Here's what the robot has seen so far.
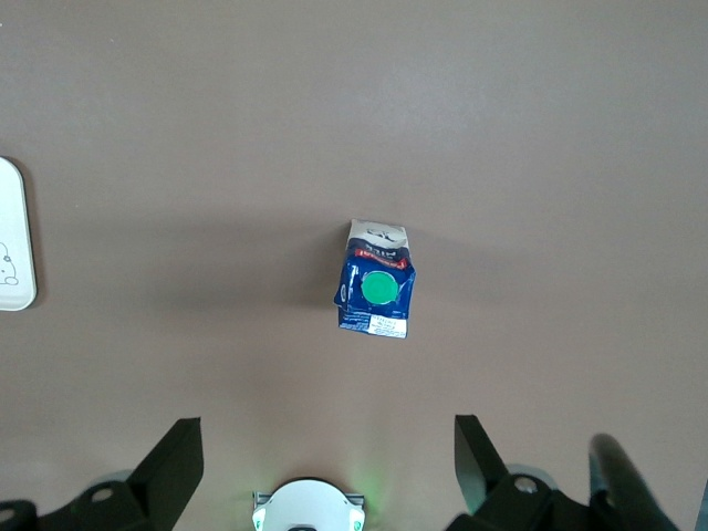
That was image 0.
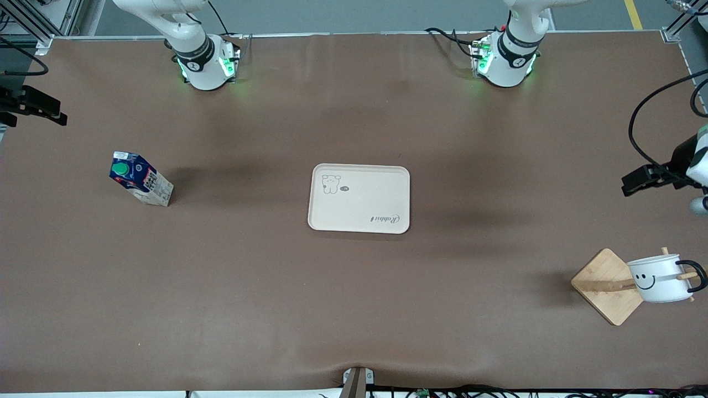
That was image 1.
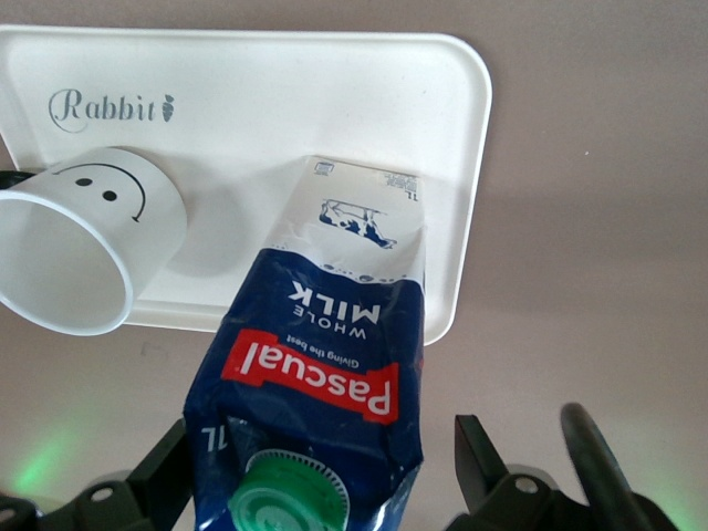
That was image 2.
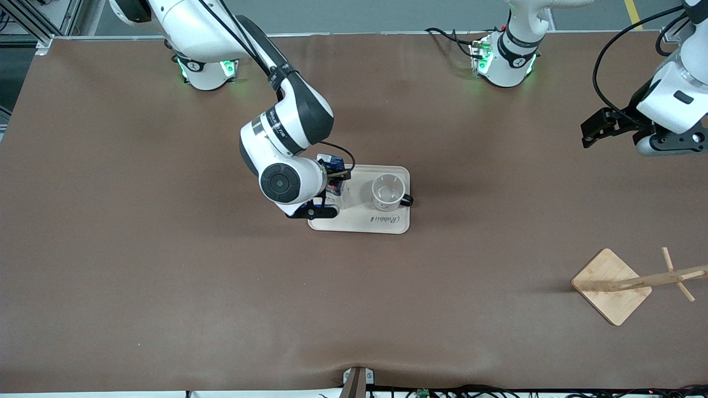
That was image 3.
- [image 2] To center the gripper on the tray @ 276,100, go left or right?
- That's left.
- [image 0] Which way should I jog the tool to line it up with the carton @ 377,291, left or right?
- Right, judging by the image.
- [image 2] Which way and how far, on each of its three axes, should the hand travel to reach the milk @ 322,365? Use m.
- Shift 0.00 m to the left, 0.03 m up and 0.02 m back.
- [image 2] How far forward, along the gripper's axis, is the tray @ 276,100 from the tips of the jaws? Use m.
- It's 0.11 m.
